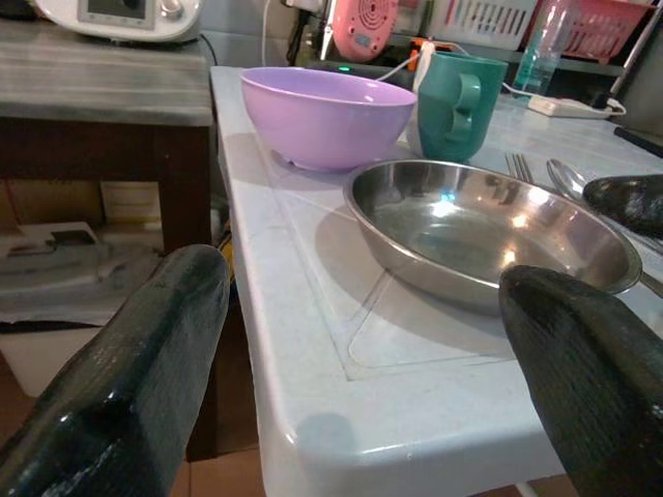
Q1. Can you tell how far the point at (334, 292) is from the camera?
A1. Around 0.204 m.

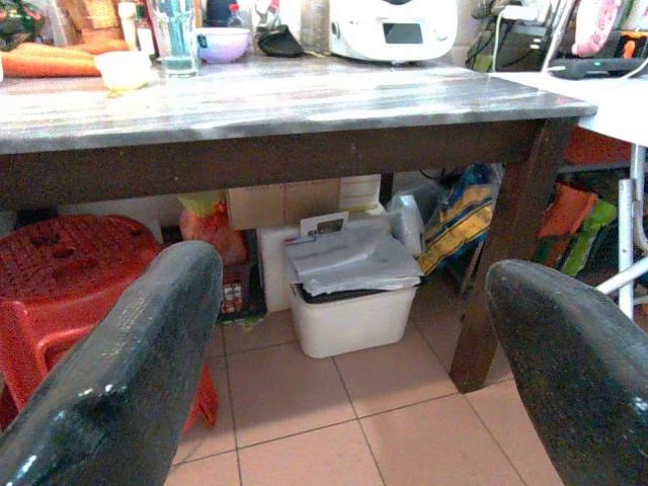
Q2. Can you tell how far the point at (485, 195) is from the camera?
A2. Around 1.017 m.

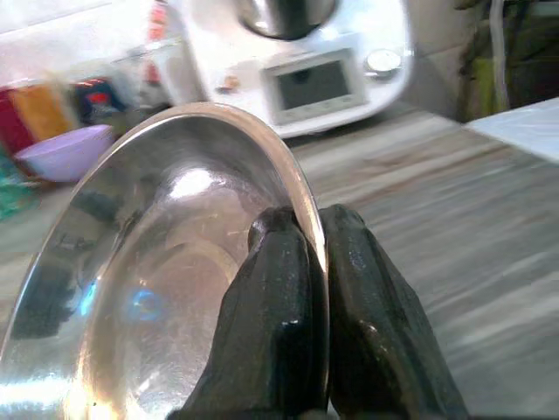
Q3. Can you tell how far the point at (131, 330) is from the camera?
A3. Around 0.161 m.

